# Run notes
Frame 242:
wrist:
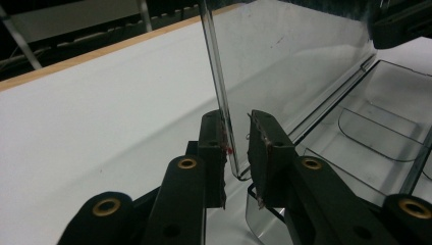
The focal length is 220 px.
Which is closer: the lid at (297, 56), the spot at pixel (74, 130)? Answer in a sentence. It looks like the lid at (297, 56) is nearer.
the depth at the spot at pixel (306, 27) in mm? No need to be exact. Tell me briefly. Around 108 mm.
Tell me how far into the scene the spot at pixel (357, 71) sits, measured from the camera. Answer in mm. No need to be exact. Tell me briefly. 185 mm, roughly.
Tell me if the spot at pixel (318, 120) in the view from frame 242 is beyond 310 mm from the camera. No
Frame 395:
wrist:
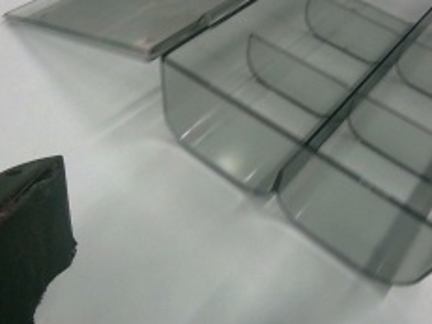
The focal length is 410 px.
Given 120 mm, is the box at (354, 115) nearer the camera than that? No
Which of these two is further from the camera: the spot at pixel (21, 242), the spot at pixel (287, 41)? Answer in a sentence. The spot at pixel (287, 41) is the farther one.
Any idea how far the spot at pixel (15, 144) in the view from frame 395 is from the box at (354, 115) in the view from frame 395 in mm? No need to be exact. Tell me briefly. Around 161 mm, point to point.
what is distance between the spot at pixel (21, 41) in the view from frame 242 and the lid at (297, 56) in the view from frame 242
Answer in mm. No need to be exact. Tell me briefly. Estimated: 1725 mm.
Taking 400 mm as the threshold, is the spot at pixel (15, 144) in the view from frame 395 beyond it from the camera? No
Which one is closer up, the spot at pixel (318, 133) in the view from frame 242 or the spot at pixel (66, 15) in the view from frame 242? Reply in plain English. The spot at pixel (318, 133) in the view from frame 242, it seems.
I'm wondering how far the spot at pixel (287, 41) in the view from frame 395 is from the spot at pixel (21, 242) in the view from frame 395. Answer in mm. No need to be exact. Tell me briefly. Roughly 202 mm.
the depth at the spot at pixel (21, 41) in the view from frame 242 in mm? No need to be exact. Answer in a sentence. The camera is 1286 mm from the spot at pixel (21, 41) in the view from frame 242.
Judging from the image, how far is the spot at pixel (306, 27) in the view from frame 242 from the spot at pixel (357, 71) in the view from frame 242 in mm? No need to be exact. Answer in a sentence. I get 108 mm.
